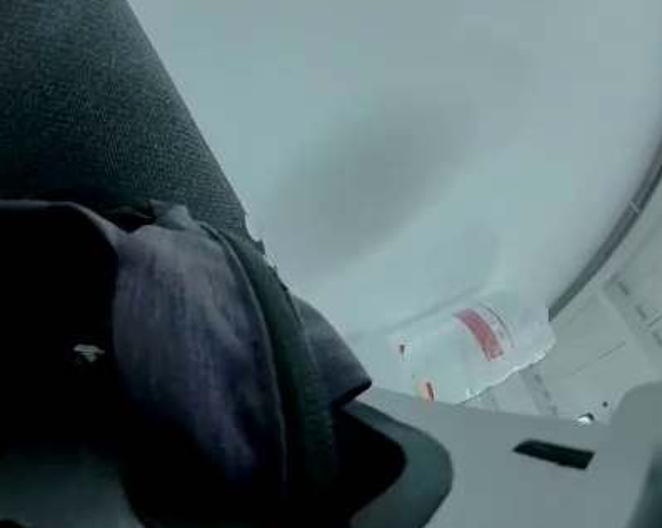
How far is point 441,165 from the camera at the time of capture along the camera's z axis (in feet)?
1.30

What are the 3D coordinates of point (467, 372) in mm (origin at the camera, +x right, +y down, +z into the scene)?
(390, 301, 661)

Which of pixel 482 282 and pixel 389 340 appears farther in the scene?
pixel 482 282

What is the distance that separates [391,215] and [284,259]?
7.88 inches

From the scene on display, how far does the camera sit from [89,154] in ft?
0.44

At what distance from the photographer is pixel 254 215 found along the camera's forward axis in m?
0.34

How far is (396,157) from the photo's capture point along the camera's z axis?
353 mm

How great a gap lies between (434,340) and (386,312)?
18.1cm

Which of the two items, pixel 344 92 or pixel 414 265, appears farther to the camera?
pixel 414 265

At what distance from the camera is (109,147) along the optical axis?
0.481 feet

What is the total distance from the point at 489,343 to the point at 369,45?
750 millimetres

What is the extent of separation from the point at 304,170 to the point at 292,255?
6.19 inches

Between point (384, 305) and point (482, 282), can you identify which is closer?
point (384, 305)

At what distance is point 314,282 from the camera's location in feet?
1.65

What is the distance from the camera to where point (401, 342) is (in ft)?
2.63

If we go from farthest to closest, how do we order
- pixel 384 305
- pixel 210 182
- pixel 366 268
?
pixel 384 305, pixel 366 268, pixel 210 182

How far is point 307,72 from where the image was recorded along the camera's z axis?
0.23 metres

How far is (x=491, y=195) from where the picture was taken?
0.51 metres

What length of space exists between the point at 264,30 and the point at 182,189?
0.591 feet

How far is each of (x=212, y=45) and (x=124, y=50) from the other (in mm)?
83

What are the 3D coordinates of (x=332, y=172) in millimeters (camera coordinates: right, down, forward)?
(5, -126, 335)

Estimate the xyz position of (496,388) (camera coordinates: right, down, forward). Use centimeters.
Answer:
(276.5, 203.0, 370.1)

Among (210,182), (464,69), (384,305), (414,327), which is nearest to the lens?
(210,182)
